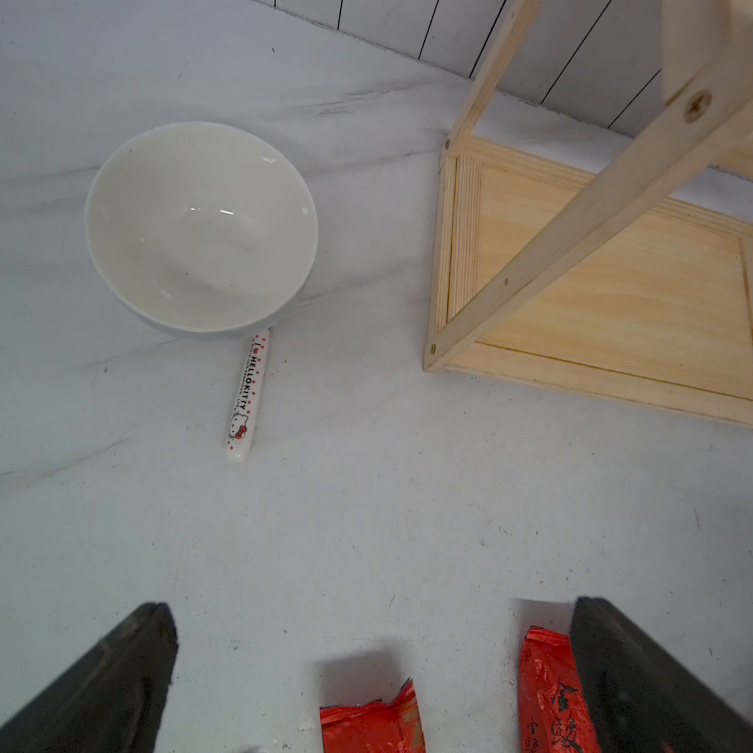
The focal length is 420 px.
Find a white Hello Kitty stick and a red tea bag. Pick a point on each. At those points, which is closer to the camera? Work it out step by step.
White Hello Kitty stick: at (241, 427), depth ≈ 25.7 cm
Red tea bag: at (375, 728), depth ≈ 22.5 cm
Compare the depths: 22.5 < 25.7
Answer: red tea bag
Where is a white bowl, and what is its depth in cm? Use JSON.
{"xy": [199, 208], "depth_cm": 27.0}
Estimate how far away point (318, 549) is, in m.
0.260
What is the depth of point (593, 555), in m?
0.299
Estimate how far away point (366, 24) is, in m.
0.362
